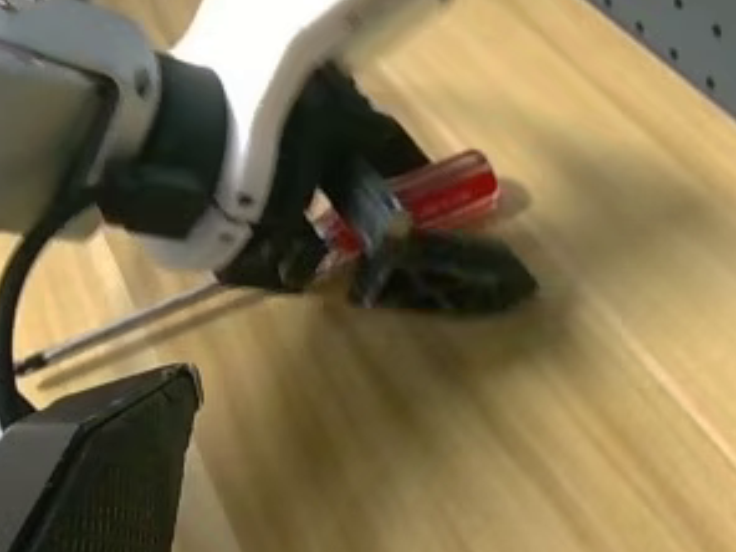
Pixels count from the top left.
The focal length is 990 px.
- Find the distance between the red handle at <443, 187> and the camera. Give it in centimeters. Tell me briefly.
- The camera is 35.2 cm from the red handle at <443, 187>.
- Please tell me the depth of the surface at <379, 518> as seen from the camera. Give it in centimeters. Tell me briefly.
- Its depth is about 28.8 cm.
- Where along the depth axis is the surface at <279, 187>, counting from the camera (centimeters)? Tell me briefly.
- It's roughly 27.9 cm from the lens.
- Checking: how far is the surface at <110, 43> from my camera right now (centimeters)? Tell me briefly.
- I'd estimate 25.3 cm.
- Which is nearest the camera out of the surface at <36, 371> and the surface at <108, 438>? Tell me briefly.
- Closer: the surface at <108, 438>
- Quick one: depth of the surface at <46, 207> (centimeters)? Tell me briefly.
- It's roughly 25.9 cm from the lens.
